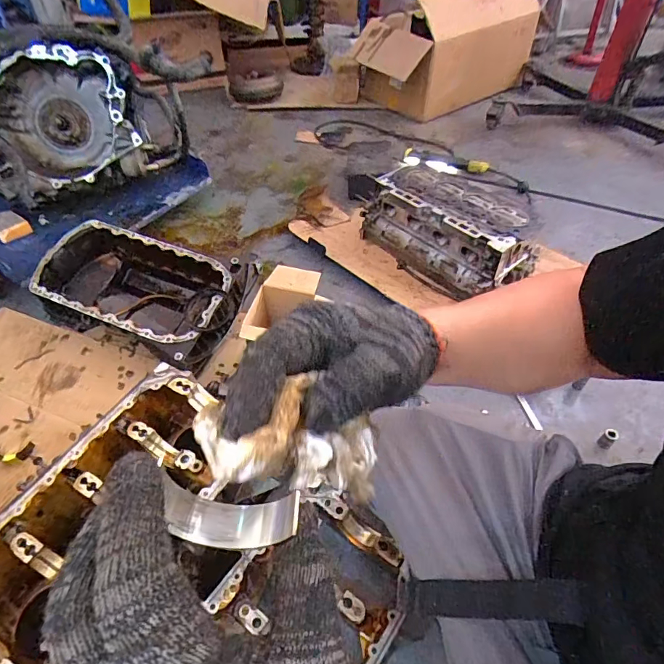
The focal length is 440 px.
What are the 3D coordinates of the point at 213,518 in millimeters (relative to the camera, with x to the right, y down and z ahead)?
(-55, 86, 204)

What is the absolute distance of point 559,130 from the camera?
1.954 metres

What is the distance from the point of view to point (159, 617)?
136mm

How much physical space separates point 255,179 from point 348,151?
396mm

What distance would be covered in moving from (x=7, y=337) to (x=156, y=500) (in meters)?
1.192

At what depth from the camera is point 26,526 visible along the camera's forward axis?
590 millimetres

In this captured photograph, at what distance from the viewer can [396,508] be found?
0.545 m

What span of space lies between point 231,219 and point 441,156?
3.033 feet

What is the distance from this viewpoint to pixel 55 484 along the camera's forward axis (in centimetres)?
61.4

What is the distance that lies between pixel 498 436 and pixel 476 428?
29mm

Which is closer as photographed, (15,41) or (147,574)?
(147,574)

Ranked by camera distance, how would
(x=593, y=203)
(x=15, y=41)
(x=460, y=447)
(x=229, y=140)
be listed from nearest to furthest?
(x=460, y=447) < (x=15, y=41) < (x=593, y=203) < (x=229, y=140)

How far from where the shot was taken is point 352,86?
222.5cm

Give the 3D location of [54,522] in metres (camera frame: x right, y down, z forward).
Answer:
(-0.381, 0.262, 0.610)

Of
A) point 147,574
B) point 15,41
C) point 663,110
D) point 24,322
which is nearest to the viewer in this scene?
point 147,574

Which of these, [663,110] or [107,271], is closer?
[107,271]

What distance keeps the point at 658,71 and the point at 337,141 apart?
5.053 feet

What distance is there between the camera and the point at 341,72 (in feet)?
7.194

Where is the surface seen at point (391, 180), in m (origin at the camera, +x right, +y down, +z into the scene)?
(0.175, -0.442, 1.294)

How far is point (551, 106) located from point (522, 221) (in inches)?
54.98

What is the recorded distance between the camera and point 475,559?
18.33 inches

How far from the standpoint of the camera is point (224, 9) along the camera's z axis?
2075 millimetres

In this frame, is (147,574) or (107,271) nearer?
(147,574)
